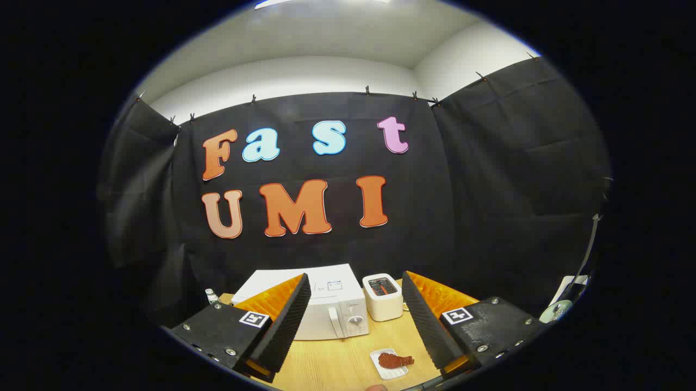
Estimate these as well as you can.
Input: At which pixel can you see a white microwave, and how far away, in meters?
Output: (327,307), 0.375 meters
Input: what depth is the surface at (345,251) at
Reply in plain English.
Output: Depth: 0.874 meters.
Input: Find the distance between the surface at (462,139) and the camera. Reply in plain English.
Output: About 0.877 meters.
